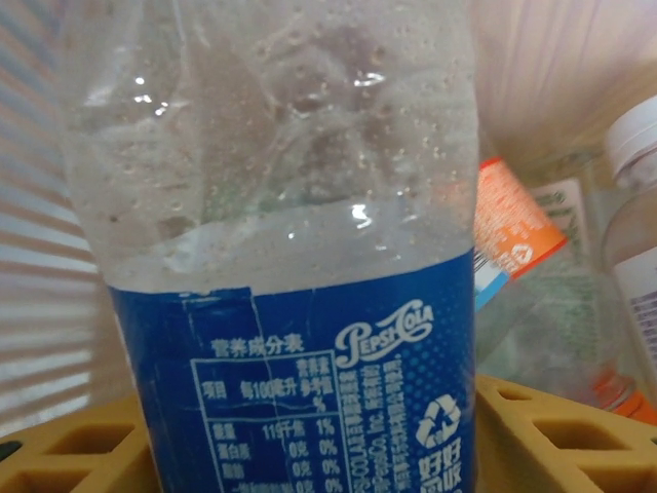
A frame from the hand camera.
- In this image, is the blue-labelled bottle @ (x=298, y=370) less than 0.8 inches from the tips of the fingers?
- No.
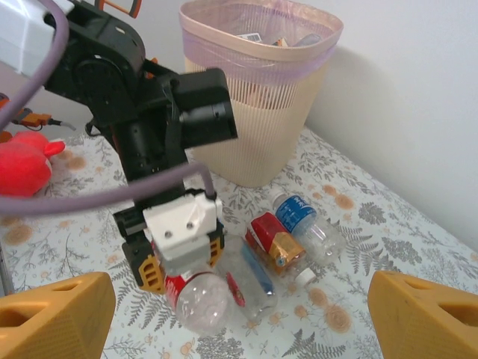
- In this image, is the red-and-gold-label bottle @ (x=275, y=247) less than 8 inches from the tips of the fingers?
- No.
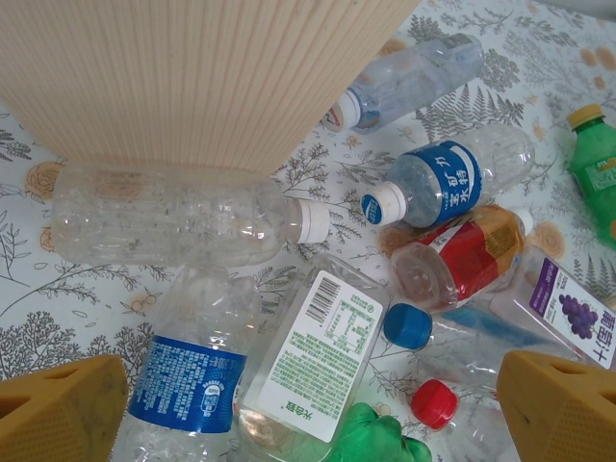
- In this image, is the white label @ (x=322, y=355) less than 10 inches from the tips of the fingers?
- Yes.
